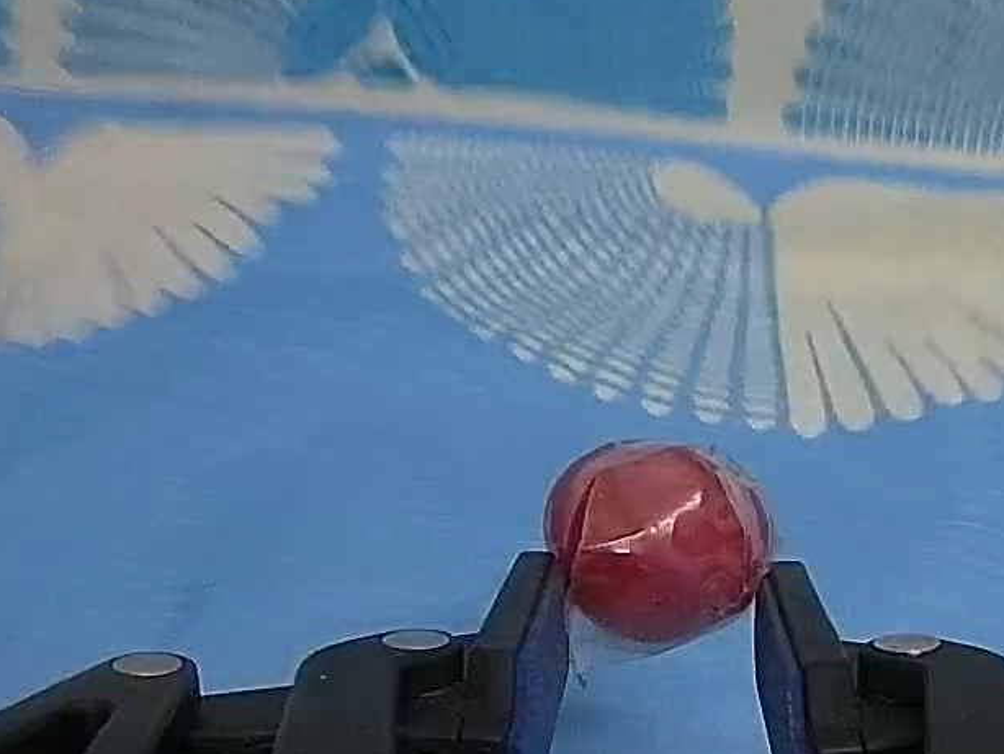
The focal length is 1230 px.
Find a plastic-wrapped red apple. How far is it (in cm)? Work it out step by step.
Location: (659, 537)
Edges: (619, 444), (705, 633)
Size in the image = sqrt((705 - 619)^2 + (633 - 444)^2) = 208 px
True size ≈ 2.5 cm
Depth = focal length * true size / size in the image = 1230 * 2.5 / 208 = 14.8 cm
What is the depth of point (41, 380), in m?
0.36
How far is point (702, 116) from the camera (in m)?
0.47
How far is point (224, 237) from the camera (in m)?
0.42
